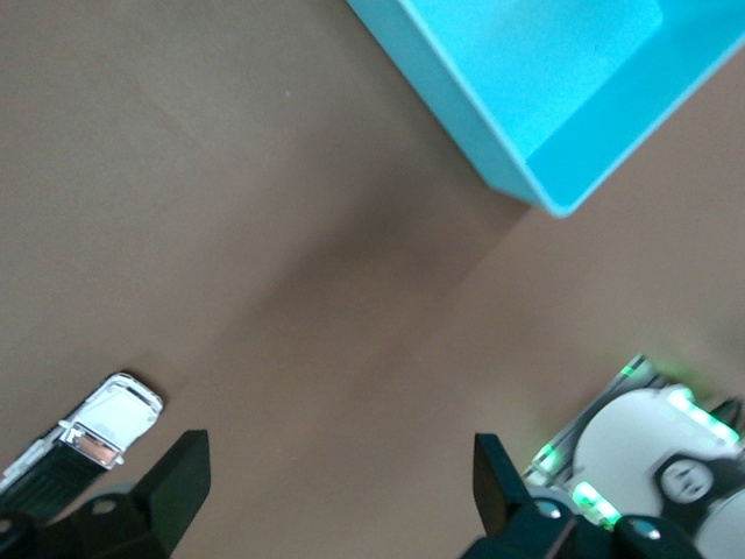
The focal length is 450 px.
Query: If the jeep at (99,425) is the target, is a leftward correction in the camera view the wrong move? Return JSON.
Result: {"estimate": "no"}
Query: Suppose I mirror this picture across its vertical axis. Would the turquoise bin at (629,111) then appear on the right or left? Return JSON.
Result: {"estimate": "left"}
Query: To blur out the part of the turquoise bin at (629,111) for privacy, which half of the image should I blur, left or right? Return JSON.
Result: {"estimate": "right"}
